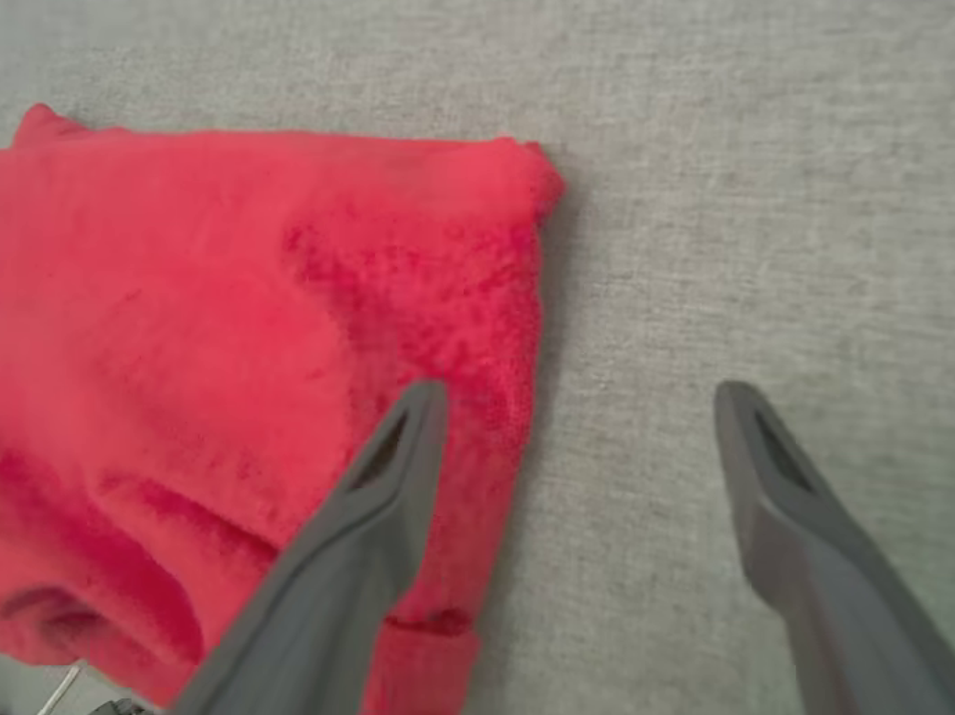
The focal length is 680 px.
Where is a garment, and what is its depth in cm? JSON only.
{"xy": [170, 302], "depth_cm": 15.4}
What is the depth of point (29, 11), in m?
0.266
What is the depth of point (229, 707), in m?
0.060
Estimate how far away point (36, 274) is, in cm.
17.8
